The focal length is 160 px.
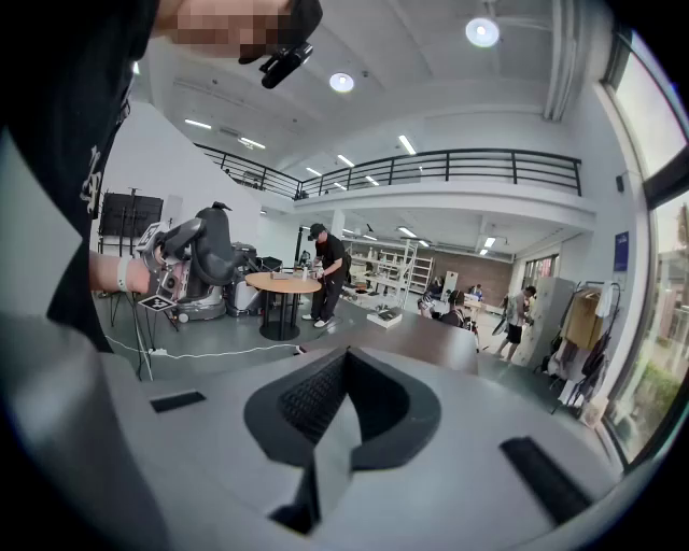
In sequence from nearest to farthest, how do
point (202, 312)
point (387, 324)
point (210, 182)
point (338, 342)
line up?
point (338, 342) → point (387, 324) → point (202, 312) → point (210, 182)

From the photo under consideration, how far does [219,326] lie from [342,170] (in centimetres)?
497.1

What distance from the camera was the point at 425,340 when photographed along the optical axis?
3.252 ft

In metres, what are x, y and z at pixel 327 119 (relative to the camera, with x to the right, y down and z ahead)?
(-0.532, -4.424, 3.727)

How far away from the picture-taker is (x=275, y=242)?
21.926ft

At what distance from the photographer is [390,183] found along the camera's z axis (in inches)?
138.52

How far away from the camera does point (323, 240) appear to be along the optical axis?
2338mm

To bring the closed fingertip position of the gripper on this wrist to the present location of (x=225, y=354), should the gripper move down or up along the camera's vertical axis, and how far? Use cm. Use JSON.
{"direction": "down", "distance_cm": 87.1}

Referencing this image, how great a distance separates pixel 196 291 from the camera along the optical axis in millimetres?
226

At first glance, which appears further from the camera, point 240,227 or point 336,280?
point 240,227

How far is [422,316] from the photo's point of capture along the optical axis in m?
1.471

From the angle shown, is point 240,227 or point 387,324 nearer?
point 387,324

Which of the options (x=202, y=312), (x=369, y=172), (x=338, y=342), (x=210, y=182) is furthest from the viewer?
(x=369, y=172)

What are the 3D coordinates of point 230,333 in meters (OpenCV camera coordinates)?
(-1.540, 0.830, 1.839)

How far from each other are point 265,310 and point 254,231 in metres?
2.435

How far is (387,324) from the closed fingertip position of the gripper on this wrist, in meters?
1.120

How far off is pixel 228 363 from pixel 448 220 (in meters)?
5.173

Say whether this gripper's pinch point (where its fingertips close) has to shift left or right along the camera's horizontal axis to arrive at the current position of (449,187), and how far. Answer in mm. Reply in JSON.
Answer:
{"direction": "right", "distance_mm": 1835}

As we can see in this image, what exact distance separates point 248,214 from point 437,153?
446.5 centimetres

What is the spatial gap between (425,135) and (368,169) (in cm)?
167.0

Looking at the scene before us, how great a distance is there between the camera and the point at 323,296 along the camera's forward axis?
8.681ft

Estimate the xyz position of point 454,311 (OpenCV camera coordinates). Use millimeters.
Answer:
(1272, 473, 1671)

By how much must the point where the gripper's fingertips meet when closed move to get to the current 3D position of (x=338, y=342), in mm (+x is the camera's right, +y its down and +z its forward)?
(-33, 334, 729)

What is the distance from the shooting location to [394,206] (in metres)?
3.214

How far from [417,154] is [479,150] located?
1321 mm

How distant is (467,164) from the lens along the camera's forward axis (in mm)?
2358
